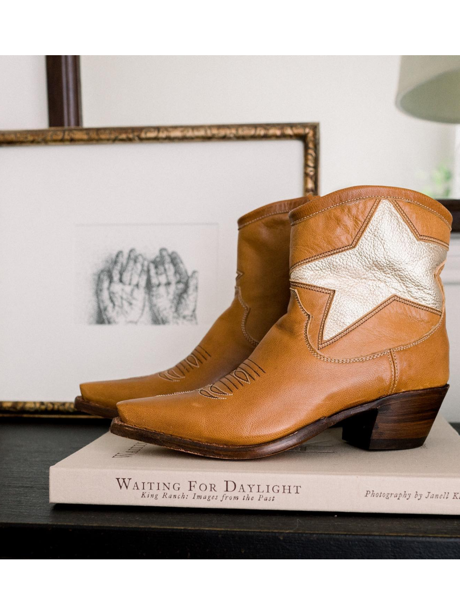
The boot shaft at [374, 276] less wide than 9 inches?
A) Yes
B) No
A
How far into the scene is the leather sole at [358, 429], counting from the camera?
A) 28.3 inches
B) 8.7 inches
C) 15.7 inches
D) 4.8 inches
A
How long is the metallic gold star inlay, measured along its longest visible side?
A) 5.1 inches
B) 2.7 inches
A
What would the leather sole at [358, 429] measure tip to tip?
A) 2.8 inches
B) 10.9 inches
C) 5.5 inches
D) 1.4 inches
B
